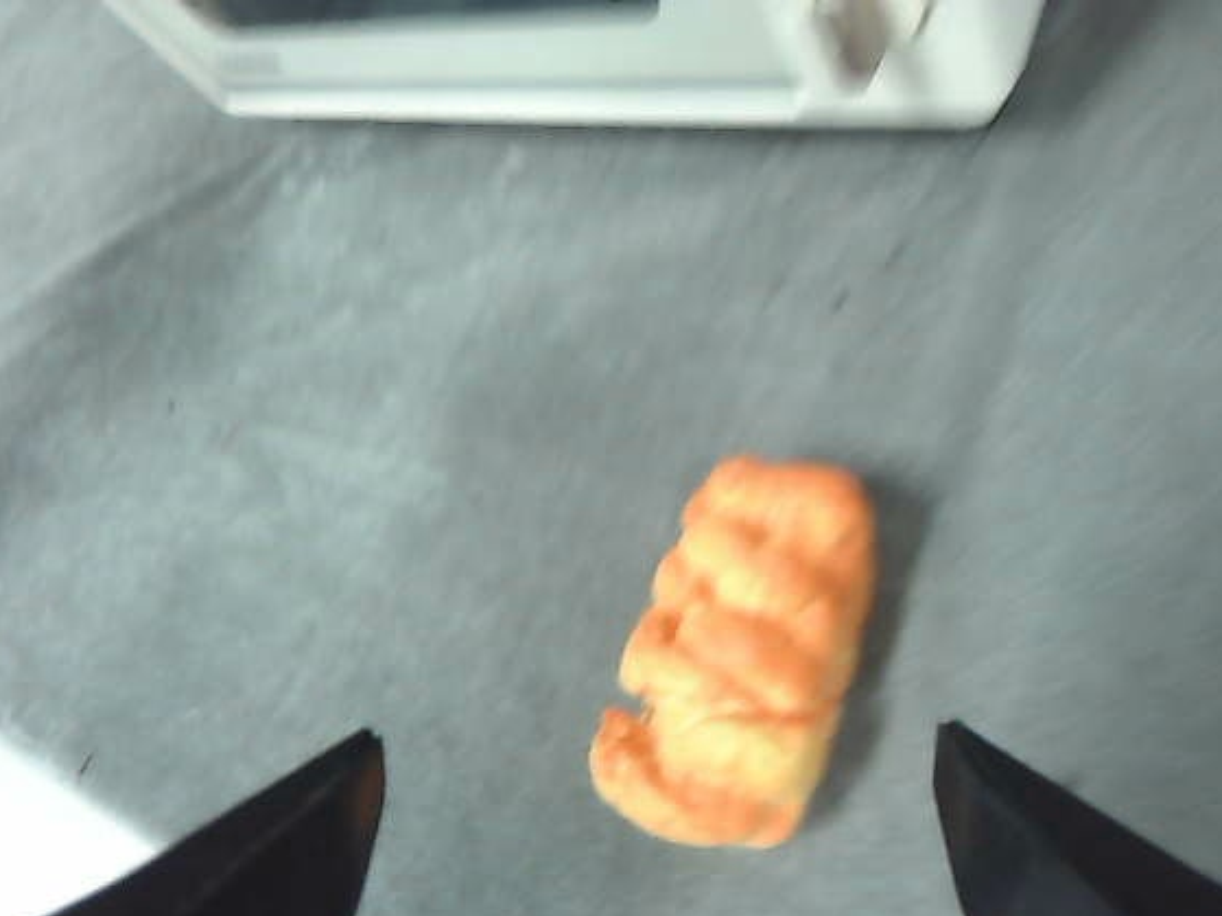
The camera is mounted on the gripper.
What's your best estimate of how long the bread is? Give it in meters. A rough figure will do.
Best guess, 0.11 meters.

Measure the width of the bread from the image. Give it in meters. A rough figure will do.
Approximately 0.06 meters.

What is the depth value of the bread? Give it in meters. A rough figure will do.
Approximately 0.25 meters.

